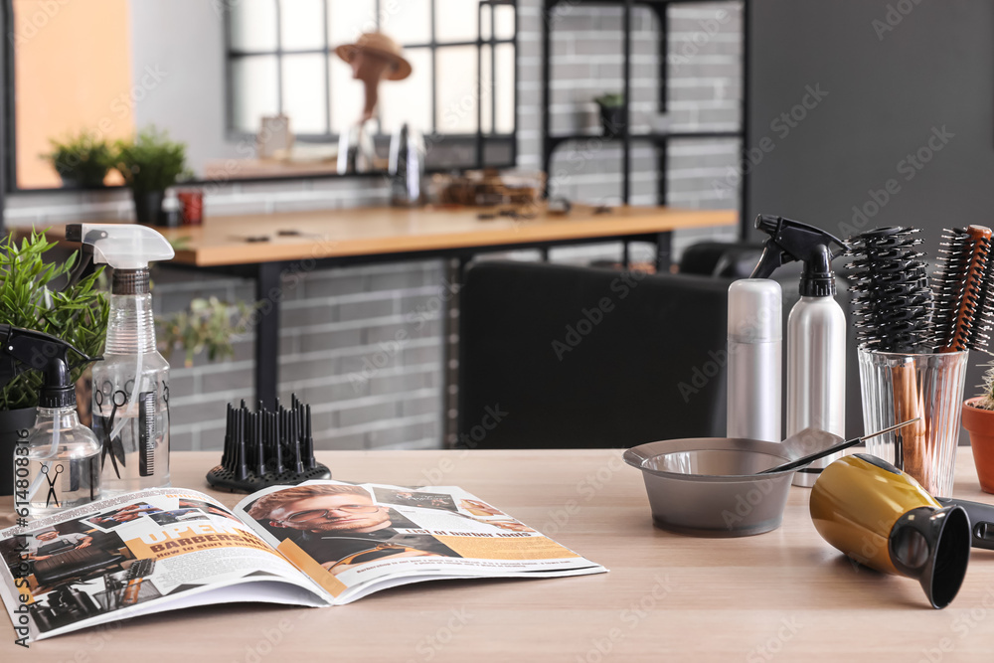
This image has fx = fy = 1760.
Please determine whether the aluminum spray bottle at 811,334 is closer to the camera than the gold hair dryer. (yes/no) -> No
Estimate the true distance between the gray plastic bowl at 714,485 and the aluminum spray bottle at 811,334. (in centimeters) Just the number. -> 20
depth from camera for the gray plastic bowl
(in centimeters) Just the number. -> 142
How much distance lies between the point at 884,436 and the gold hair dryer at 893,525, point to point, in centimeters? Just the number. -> 19
